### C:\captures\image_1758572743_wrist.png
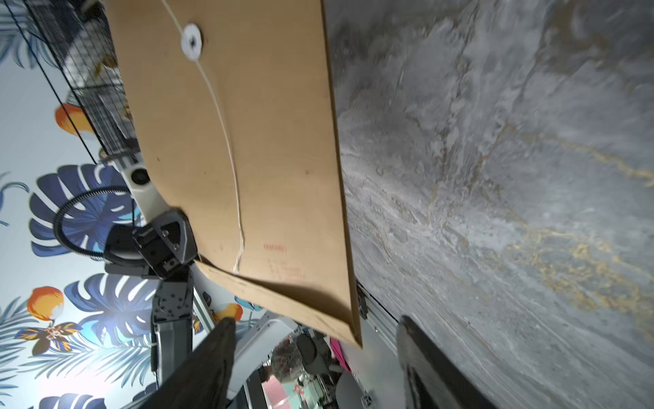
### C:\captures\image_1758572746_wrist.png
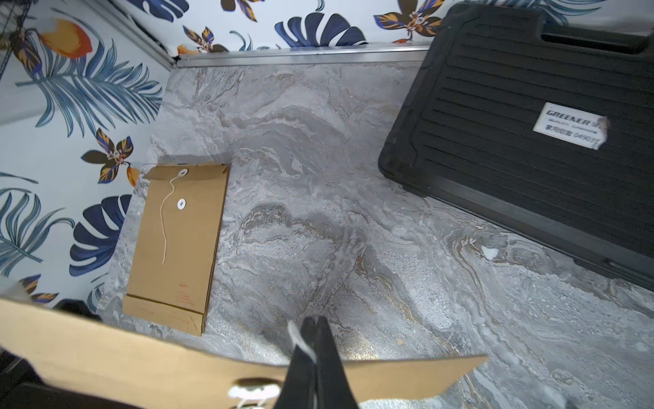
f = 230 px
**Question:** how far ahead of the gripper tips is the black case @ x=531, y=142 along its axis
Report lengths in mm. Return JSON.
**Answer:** {"answer_mm": 239}

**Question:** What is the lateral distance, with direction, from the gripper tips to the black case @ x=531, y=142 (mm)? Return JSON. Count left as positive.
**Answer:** {"left_mm": -279}

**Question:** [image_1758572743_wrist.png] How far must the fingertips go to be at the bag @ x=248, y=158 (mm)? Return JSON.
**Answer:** {"answer_mm": 120}

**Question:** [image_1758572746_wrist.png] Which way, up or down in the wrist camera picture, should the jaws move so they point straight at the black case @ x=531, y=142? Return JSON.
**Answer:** {"answer": "up"}

